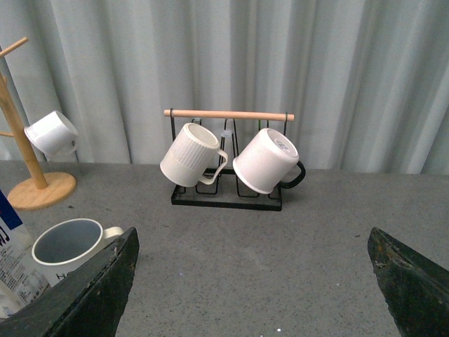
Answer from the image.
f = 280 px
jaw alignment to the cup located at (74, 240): Left: 22.4 cm and down: 21.3 cm
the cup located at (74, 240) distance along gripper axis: 21.7 cm
